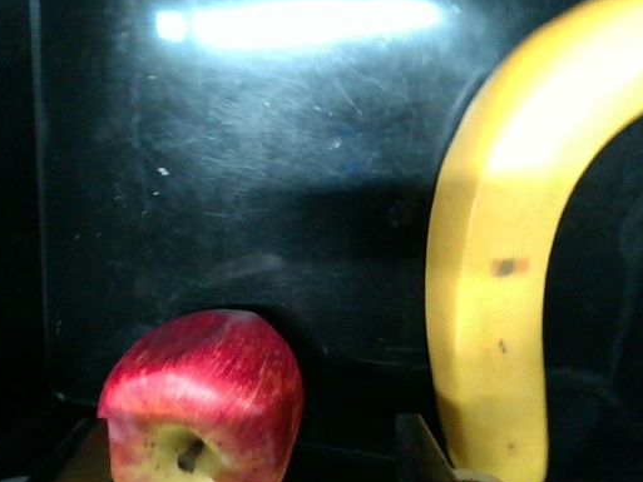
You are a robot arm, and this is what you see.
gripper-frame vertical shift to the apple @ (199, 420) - 1.0 centimetres up
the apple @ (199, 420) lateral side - Left
